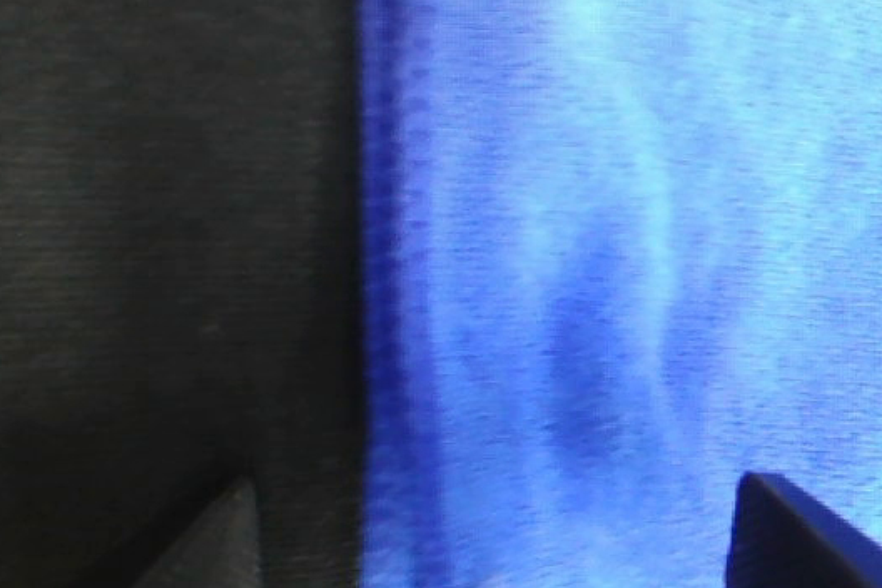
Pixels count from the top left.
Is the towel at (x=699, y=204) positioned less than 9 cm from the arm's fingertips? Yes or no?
Yes
